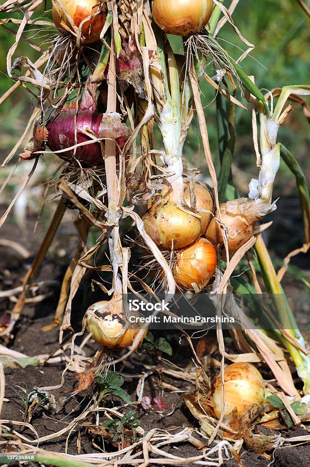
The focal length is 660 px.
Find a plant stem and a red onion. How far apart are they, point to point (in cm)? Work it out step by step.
Plant stem: pixel (172, 122), depth ≈ 66.7 cm
Red onion: pixel (83, 125), depth ≈ 62.9 cm
Difference in the image plane ≈ 8.6 cm
Depth difference = 66.7 - 62.9 = 3.8 cm
Total distance = √(difference in the image plane² + depth difference²) = √(8.6² + 3.8²) = 9.4 cm
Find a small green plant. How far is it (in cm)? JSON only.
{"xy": [284, 411], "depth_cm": 66.9}
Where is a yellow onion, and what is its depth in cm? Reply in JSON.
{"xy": [111, 325], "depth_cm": 61.5}
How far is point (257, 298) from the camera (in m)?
0.737
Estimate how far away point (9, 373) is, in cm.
72.6
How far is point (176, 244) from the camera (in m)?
0.640
